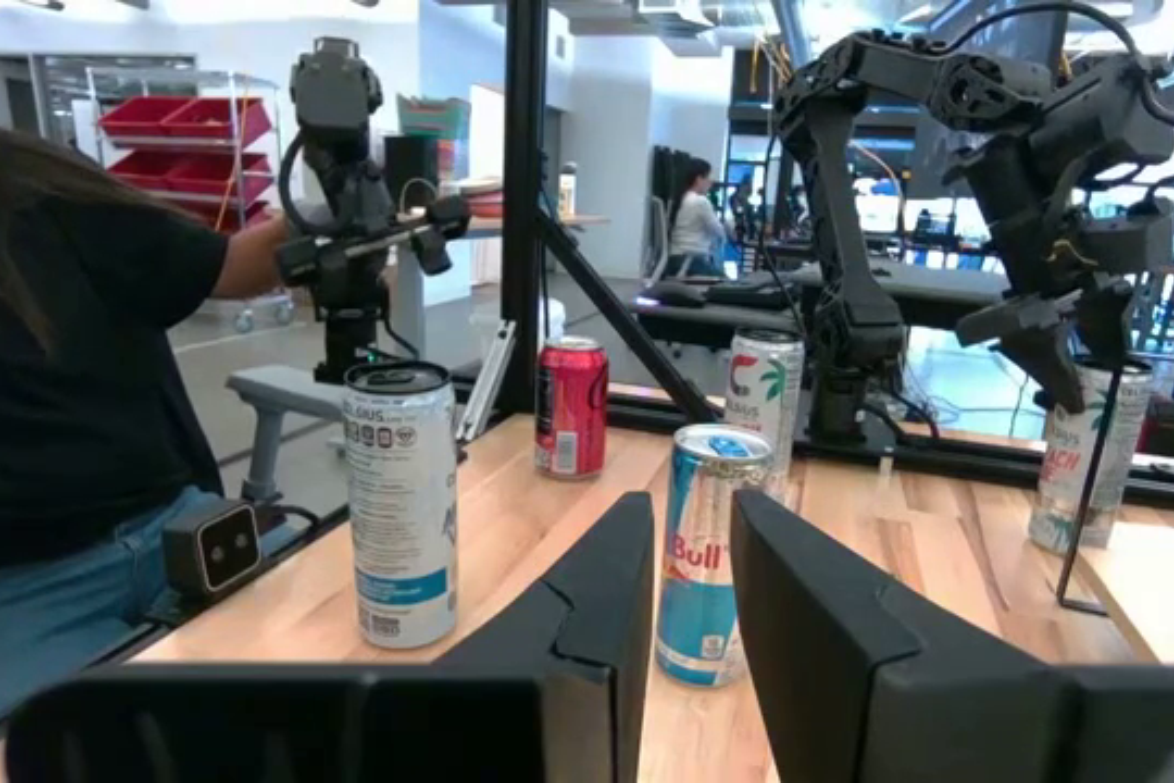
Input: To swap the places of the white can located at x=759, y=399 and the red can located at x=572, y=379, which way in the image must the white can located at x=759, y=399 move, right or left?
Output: left
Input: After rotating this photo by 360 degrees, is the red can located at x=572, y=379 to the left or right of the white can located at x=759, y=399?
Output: left
